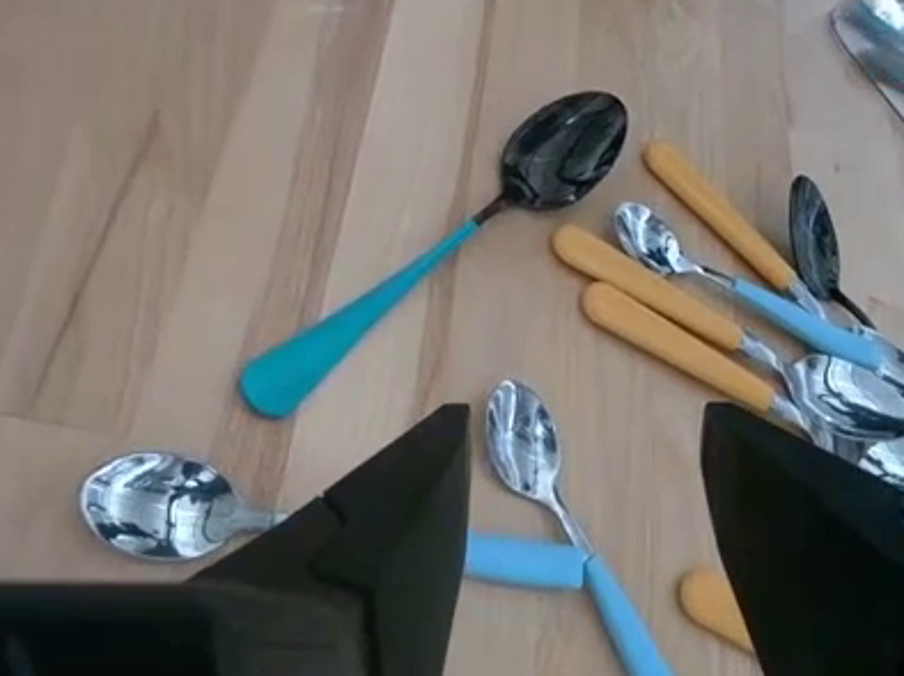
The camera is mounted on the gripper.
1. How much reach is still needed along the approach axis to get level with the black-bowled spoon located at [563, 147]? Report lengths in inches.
About 8.7 inches along the axis.
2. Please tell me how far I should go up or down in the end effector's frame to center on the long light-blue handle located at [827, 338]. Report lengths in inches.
It's 3.3 inches down in the gripper's frame.
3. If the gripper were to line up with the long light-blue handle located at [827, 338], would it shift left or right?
Right, no doubt.
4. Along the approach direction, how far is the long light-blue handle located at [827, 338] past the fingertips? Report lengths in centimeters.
Around 23.2 centimeters to go.
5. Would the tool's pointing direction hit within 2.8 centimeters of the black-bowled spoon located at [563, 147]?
yep
